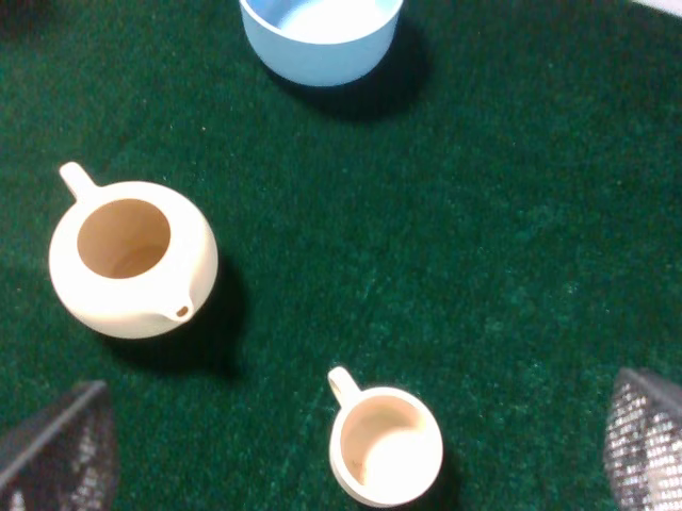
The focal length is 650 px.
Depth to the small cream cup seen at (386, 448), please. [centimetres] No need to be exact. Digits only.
36
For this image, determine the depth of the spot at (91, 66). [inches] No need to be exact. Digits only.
18
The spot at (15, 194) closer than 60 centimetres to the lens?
Yep
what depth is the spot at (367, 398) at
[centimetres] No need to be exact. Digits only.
33
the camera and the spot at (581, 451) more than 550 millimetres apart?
Nope
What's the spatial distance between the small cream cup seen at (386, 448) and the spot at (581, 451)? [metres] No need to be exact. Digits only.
0.11
